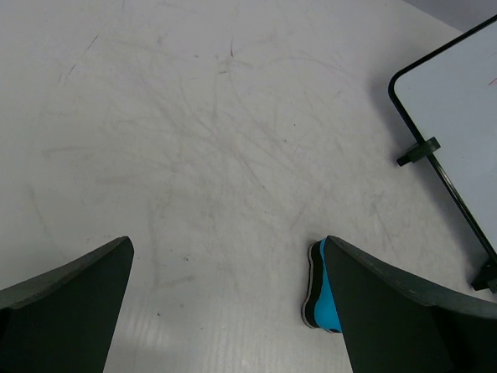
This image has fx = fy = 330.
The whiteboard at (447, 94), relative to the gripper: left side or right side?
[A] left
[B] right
B
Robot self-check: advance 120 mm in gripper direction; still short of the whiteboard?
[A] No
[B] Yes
B
